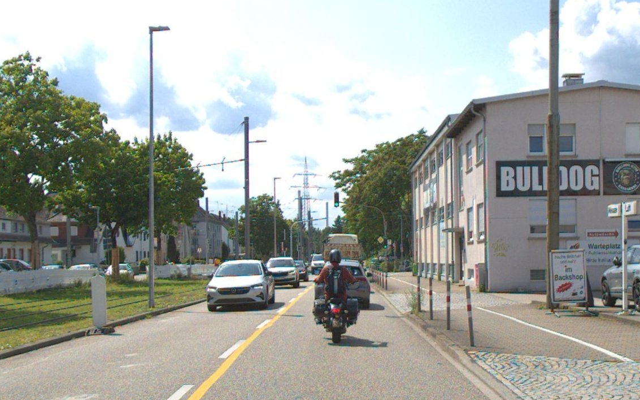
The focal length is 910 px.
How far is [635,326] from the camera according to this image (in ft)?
57.1

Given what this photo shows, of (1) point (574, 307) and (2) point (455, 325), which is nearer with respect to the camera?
(2) point (455, 325)

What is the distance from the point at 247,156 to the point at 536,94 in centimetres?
2499

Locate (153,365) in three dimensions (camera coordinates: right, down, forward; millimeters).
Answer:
(-2303, 2178, 12576)

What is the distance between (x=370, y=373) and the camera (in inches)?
462

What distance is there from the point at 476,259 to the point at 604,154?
7282 mm

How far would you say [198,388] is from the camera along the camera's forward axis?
1000cm

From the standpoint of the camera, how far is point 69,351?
50.6ft

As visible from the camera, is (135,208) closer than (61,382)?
No

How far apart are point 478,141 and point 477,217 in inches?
126

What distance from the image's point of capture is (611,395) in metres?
9.52

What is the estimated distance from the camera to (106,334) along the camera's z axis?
1904cm

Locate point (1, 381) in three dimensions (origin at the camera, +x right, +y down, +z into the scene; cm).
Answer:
(-396, 216, 1141)

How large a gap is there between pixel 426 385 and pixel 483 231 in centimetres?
2927

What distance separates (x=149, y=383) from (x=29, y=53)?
40.5 metres

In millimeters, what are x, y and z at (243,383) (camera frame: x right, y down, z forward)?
(-901, 2056, 10654)

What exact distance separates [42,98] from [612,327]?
36.4m

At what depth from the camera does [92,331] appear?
19.5 m

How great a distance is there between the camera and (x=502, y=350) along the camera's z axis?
13.9 m

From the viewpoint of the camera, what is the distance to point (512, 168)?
122 feet

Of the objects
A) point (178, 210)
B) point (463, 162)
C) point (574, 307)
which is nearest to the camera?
point (574, 307)

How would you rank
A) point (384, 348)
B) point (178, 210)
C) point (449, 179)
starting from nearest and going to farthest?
point (384, 348) → point (449, 179) → point (178, 210)

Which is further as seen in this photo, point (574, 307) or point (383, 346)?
point (574, 307)
